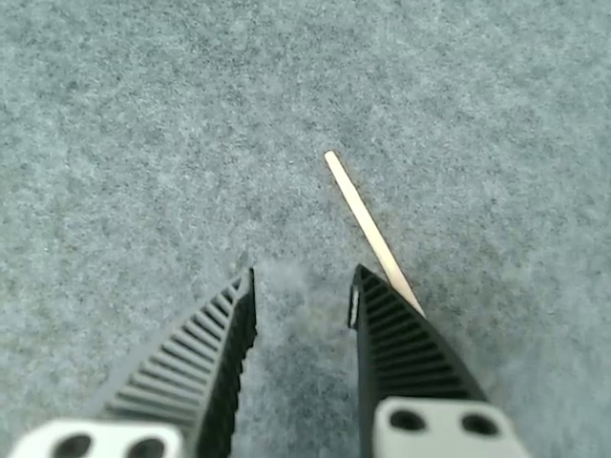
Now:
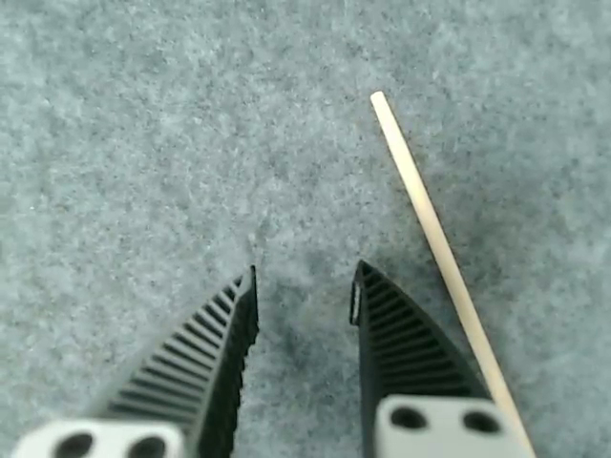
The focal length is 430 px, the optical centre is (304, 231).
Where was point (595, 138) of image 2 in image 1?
[505, 182]
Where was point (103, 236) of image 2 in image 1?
[105, 270]
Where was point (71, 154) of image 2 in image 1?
[83, 205]
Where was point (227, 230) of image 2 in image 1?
[212, 262]
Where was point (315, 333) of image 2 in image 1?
[290, 349]
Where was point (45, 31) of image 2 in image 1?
[71, 116]
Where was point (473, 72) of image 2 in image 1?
[402, 137]
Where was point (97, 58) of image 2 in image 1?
[110, 134]
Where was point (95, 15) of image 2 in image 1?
[111, 105]
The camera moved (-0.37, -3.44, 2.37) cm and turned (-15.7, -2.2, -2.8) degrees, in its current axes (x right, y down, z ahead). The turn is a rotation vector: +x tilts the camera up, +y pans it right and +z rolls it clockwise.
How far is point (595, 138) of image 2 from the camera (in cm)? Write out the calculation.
In image 1: (505, 182)
Lens distortion: small
Without the rotation = (505, 182) rotated by (15.7, 2.2, 2.8) degrees = (546, 65)
Parallax in y = 65 - 138 = -73 px
Pixels from centre = 65 - 231 = -166 px
Depth = (focal length * move down - pixels from centre * move ahead) / parallax = (430 * (-3.44) - (-166) * 2.37) / (-73) = (-1479.2 - (-393.42)) / (-73) = -1085.78 / (-73) = 14.9 cm
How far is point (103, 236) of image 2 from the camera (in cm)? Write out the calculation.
In image 1: (105, 270)
Lens distortion: small
Without the rotation = (105, 270) rotated by (15.7, 2.2, 2.8) degrees = (123, 142)
Parallax in y = 142 - 236 = -94 px
Pixels from centre = 142 - 231 = -89 px
Depth = (focal length * move down - pixels from centre * move ahead) / parallax = (430 * (-3.44) - (-89) * 2.37) / (-94) = (-1479.2 - (-210.93)) / (-94) = -1268.27 / (-94) = 13.5 cm
